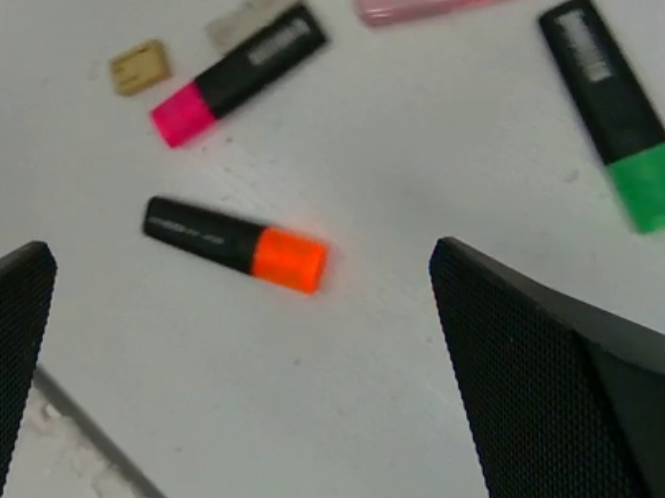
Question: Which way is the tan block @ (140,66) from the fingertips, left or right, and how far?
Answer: left: 6 cm

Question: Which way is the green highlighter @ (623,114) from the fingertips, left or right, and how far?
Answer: right: 16 cm

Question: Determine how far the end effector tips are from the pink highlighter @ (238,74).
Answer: ~20 cm

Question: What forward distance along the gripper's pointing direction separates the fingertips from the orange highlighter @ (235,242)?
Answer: ~10 cm

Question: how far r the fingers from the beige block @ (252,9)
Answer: ~22 cm

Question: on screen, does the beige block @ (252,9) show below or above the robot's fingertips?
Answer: above

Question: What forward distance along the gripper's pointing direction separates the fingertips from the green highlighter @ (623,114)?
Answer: ~11 cm

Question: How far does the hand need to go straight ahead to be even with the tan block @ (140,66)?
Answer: ~20 cm

